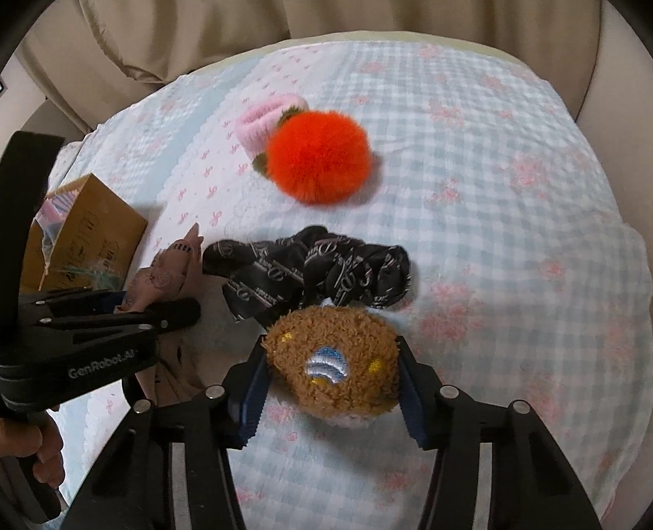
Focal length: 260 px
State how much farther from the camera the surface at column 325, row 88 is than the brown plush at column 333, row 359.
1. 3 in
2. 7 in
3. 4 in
2. 7 in
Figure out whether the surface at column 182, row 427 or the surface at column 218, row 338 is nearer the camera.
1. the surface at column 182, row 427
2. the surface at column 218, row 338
1. the surface at column 182, row 427
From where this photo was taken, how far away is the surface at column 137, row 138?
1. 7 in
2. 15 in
2. 15 in
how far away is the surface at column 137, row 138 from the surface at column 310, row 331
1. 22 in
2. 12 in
1. 22 in
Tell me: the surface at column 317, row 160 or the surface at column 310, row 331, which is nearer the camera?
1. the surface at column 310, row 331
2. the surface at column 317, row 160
1. the surface at column 310, row 331
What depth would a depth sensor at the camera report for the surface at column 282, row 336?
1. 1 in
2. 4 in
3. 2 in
2. 4 in
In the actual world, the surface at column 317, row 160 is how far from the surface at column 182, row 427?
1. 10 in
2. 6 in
2. 6 in
